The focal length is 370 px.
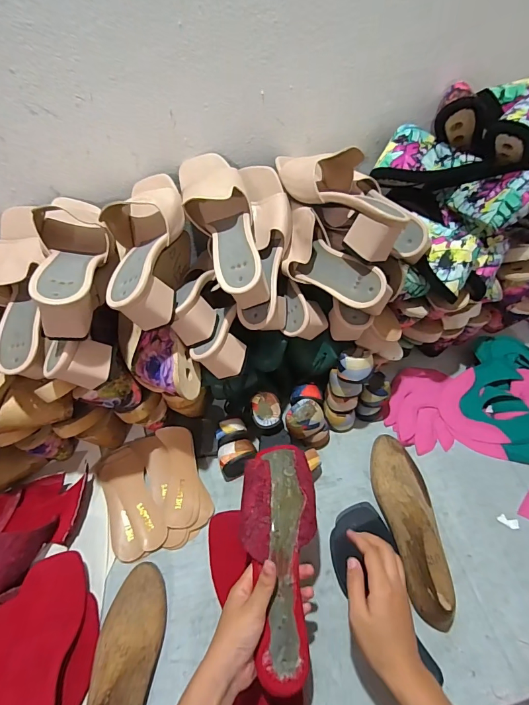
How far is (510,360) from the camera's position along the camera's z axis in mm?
673

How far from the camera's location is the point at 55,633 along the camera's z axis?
0.454m

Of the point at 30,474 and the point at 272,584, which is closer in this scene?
the point at 272,584

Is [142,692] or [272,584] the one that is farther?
[142,692]

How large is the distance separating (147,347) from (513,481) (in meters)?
0.585

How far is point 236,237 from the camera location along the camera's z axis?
0.481m

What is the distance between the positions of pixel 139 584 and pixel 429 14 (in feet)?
2.823

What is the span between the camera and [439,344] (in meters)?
0.671

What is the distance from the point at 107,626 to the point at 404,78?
2.828 feet

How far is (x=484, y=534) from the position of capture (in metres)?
0.533

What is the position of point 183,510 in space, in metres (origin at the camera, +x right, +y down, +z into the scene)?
(-0.124, 0.242, 0.573)

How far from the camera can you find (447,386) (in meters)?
0.667

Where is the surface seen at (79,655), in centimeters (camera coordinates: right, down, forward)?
(-23.0, 37.5, 46.3)

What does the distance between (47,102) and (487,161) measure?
613mm

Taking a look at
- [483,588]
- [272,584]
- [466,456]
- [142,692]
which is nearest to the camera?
[272,584]

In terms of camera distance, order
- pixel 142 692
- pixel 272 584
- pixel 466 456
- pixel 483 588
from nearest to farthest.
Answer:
pixel 272 584 → pixel 142 692 → pixel 483 588 → pixel 466 456

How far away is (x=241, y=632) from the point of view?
0.370m

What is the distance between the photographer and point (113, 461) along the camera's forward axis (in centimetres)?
61.6

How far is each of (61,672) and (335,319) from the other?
557mm

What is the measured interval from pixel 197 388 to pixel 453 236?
42.7 cm

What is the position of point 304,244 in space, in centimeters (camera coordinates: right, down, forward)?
(5.5, -14.9, 51.6)

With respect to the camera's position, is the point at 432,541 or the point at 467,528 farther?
the point at 467,528

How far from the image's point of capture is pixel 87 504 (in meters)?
0.583
